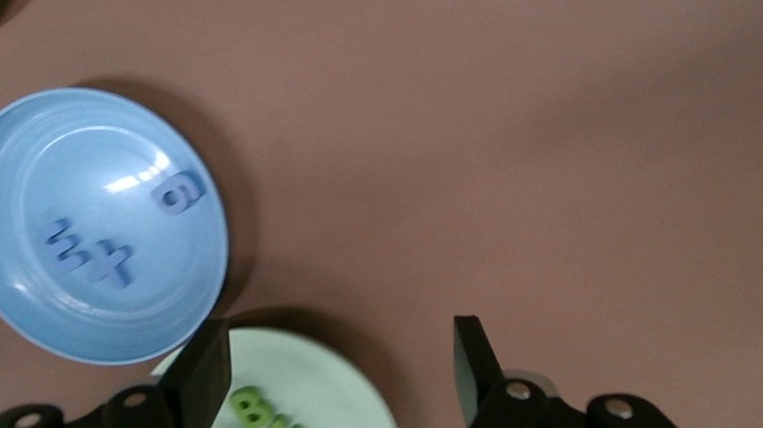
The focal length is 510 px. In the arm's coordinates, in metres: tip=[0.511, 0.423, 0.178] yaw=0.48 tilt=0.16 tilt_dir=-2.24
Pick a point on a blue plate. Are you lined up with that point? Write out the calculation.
Blue plate: at (91, 221)
Spot straight below the gripper: (395, 188)
Offset right in the image ≈ -0.216 m
Offset up in the image ≈ -0.025 m
Image right, in the arm's axes = (cos(yaw), sin(yaw)) = (cos(0.48), sin(0.48)) = (0.887, 0.462)
Image up, in the arm's axes = (-sin(yaw), cos(yaw)) = (-0.462, 0.887)
Move = offset right · image right + offset up · image up = -0.216 · (0.887, 0.462) + (-0.025) · (-0.462, 0.887) = (-0.180, -0.122) m
Goal = tip + move = (0.511, 0.423) + (-0.180, -0.122) = (0.331, 0.301) m
Distance to move = √((-0.180)² + (-0.122)²) = 0.217 m
Lined up (within 0.02 m)? 0.217 ≥ 0.02, so no
